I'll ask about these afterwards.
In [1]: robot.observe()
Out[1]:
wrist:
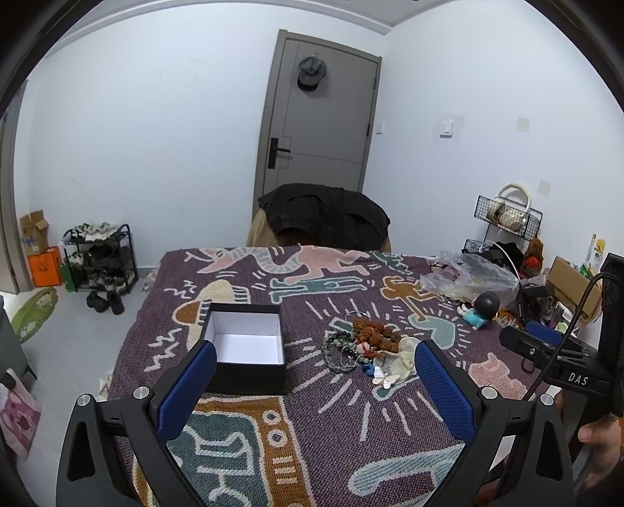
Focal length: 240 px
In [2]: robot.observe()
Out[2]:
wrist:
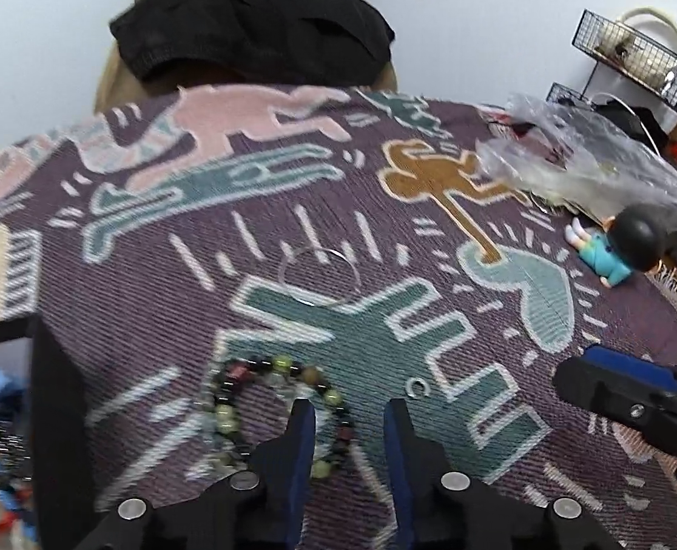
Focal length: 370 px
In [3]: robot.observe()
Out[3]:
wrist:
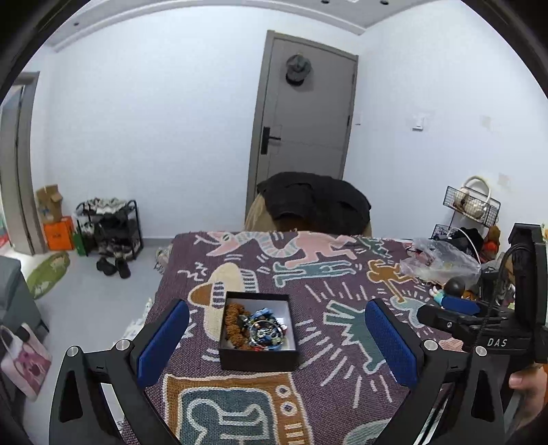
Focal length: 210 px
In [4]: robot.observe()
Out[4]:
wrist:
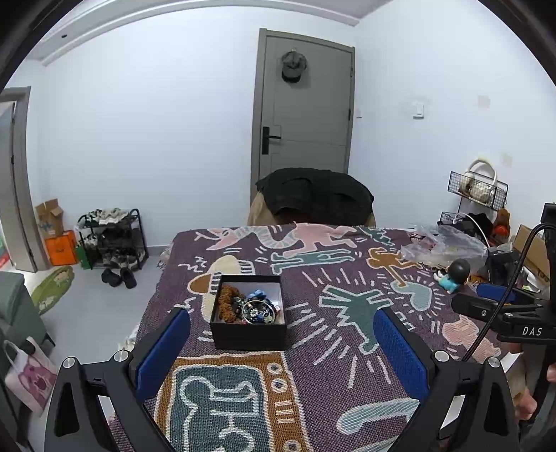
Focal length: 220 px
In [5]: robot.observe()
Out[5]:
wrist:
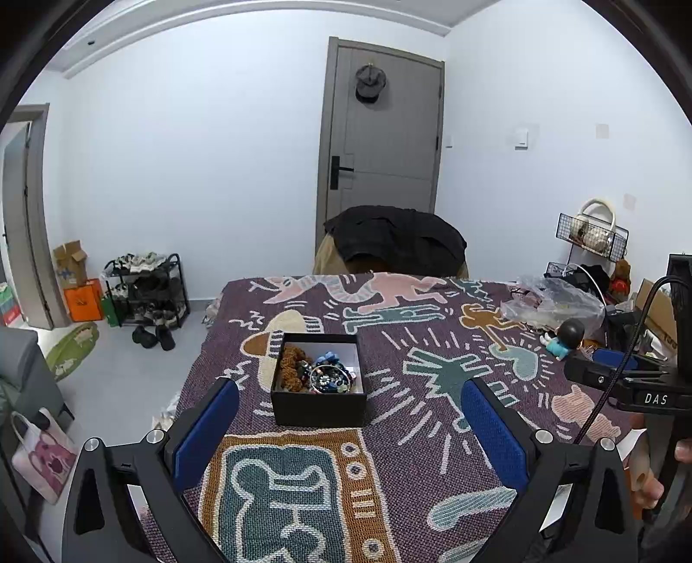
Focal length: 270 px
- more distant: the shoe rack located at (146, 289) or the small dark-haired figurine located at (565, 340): shoe rack
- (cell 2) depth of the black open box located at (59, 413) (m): 0.115
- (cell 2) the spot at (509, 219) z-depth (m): 0.329
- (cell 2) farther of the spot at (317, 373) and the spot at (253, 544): spot at (317, 373)
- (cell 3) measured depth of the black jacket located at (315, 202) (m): 0.822
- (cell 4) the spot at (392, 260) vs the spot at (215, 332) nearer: spot at (215, 332)
